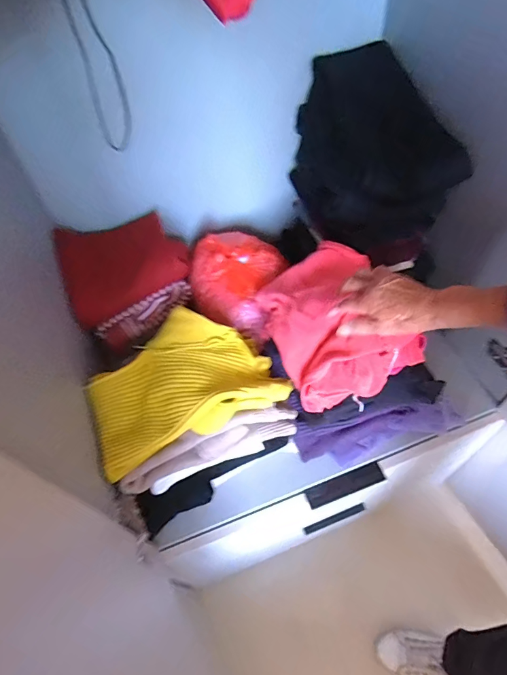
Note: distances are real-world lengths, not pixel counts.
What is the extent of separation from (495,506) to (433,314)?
2.499 feet

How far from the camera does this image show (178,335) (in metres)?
0.621

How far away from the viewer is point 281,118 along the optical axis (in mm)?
798

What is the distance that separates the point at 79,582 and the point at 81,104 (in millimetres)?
795

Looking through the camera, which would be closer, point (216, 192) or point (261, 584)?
point (216, 192)

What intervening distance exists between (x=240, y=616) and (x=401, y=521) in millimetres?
581

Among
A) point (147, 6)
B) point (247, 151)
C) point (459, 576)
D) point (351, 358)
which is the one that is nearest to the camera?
point (351, 358)

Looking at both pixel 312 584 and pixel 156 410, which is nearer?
pixel 156 410

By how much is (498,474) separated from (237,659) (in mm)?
797

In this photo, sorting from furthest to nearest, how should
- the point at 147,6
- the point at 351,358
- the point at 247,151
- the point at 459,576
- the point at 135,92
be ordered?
the point at 459,576 > the point at 247,151 > the point at 135,92 > the point at 147,6 > the point at 351,358

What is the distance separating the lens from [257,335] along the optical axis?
0.767 m

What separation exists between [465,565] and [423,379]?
34.96 inches

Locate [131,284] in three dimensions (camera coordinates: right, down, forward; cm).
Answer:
(-23.9, -10.5, 75.8)

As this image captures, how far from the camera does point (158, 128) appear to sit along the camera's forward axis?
0.820 meters

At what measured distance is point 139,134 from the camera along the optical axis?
0.823m

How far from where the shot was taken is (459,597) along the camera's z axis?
3.733 feet

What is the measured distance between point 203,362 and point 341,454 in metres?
0.306

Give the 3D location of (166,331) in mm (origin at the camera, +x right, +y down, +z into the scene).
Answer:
(-141, -10, 626)

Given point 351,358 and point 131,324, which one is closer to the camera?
point 351,358

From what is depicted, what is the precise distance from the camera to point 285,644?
1063mm

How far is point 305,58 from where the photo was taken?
2.410 feet

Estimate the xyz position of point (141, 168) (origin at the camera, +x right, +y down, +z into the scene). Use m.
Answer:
(-0.254, -0.381, 0.870)

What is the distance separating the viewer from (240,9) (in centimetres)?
31.0
